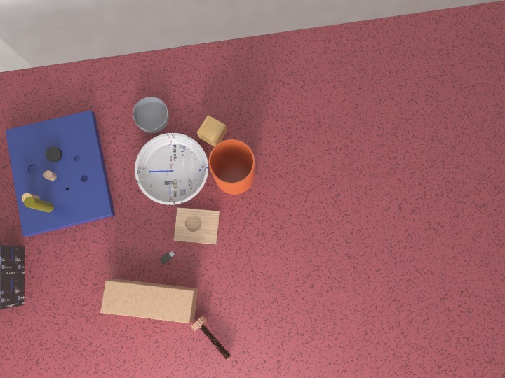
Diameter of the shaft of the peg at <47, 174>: 14 millimeters
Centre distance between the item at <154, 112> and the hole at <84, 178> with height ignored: 159 millimeters
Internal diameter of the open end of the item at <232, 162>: 65 millimeters
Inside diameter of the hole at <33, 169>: 20 millimeters
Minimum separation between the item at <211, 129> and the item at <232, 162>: 25 millimeters
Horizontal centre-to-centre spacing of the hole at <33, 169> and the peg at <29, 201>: 72 millimeters
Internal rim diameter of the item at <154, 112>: 59 millimeters
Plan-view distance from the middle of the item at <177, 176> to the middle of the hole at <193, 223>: 100 millimeters
